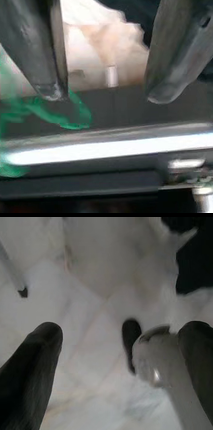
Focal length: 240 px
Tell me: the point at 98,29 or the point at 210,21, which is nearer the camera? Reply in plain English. Comparing the point at 98,29 with the point at 210,21, the nearer to the camera is the point at 210,21.
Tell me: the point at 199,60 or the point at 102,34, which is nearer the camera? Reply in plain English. Comparing the point at 199,60 with the point at 102,34, the nearer to the camera is the point at 199,60.
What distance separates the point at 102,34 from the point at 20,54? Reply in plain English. Going straight from the point at 102,34 to the point at 20,54 covers 1055 millimeters.
